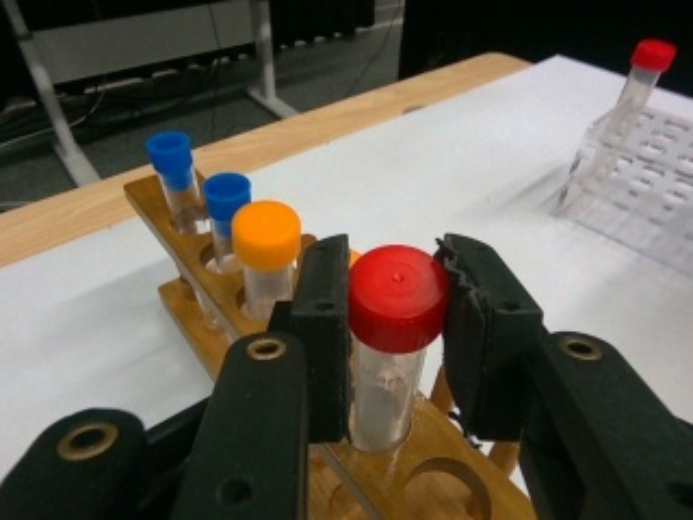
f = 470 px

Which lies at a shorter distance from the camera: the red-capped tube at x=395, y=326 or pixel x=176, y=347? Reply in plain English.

In the depth comparison of the red-capped tube at x=395, y=326 and pixel x=176, y=347, the closer one is the red-capped tube at x=395, y=326.

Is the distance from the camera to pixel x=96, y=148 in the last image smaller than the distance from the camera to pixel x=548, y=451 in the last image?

no

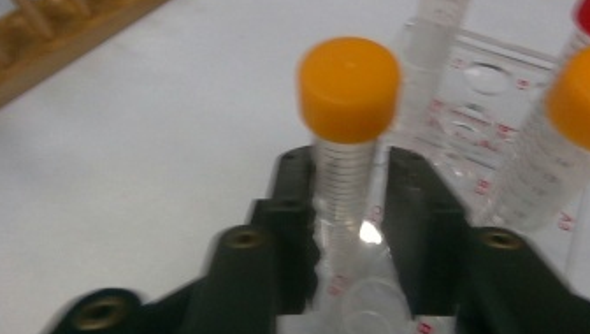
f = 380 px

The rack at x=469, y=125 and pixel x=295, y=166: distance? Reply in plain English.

Between the rack at x=469, y=125 and pixel x=295, y=166, the distance is 0.156 m.

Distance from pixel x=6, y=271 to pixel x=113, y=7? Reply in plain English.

Going straight from pixel x=113, y=7 to pixel x=6, y=271 covers 0.186 m.

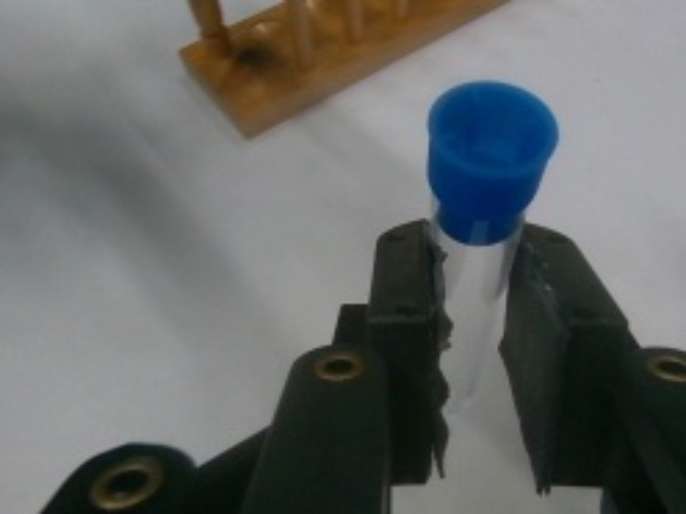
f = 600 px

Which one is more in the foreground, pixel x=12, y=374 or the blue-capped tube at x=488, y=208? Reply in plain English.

Of pixel x=12, y=374 and the blue-capped tube at x=488, y=208, the camera is closer to the blue-capped tube at x=488, y=208.

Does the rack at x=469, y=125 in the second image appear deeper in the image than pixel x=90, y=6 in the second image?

no

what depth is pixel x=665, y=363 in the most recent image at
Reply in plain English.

The z-distance from the camera to pixel x=665, y=363 in the most recent image is 0.068 m.

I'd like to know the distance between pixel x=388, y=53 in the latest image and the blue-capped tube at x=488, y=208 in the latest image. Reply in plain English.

The estimated distance from the blue-capped tube at x=488, y=208 in the latest image to pixel x=388, y=53 in the latest image is 0.262 m.

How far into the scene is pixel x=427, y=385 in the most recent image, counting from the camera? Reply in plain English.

Judging by eye, pixel x=427, y=385 in the most recent image is 0.077 m from the camera.

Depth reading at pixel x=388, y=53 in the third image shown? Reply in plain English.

The z-distance from the camera to pixel x=388, y=53 in the third image shown is 0.313 m.

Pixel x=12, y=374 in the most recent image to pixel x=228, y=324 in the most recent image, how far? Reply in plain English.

The distance of pixel x=12, y=374 in the most recent image from pixel x=228, y=324 in the most recent image is about 0.083 m.

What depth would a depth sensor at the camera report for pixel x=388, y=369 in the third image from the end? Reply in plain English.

Looking through the camera, pixel x=388, y=369 in the third image from the end is about 0.095 m away.

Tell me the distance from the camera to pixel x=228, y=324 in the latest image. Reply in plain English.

Relative to the camera, pixel x=228, y=324 in the latest image sits at a depth of 0.246 m.

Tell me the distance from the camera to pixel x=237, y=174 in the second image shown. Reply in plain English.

The depth at pixel x=237, y=174 in the second image shown is 0.208 m.

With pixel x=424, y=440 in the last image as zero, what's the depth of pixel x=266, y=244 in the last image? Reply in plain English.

The additional distance from the camera to pixel x=266, y=244 in the last image, beyond pixel x=424, y=440 in the last image, is 0.187 m.

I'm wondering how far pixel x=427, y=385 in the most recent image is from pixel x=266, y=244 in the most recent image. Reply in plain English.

The real-world distance between pixel x=266, y=244 in the most recent image and pixel x=427, y=385 in the most recent image is approximately 0.195 m.

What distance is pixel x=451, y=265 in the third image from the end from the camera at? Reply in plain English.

The depth of pixel x=451, y=265 in the third image from the end is 0.093 m.

